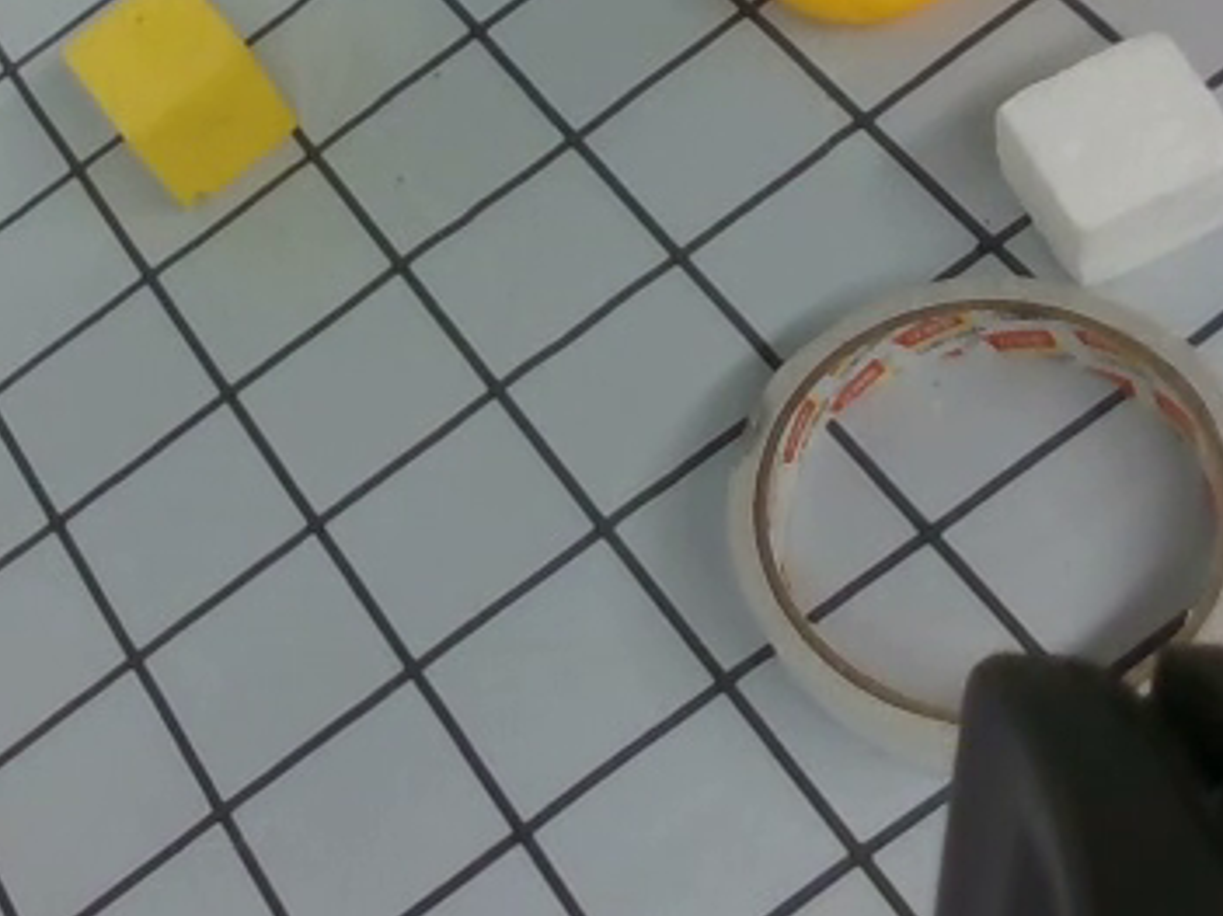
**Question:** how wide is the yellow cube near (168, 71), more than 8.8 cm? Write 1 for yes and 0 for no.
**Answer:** 0

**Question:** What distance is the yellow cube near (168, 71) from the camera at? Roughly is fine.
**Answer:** 48 cm

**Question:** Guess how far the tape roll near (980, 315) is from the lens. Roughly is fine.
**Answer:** 41 cm

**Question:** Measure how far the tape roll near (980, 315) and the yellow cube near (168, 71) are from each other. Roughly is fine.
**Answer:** 19 cm

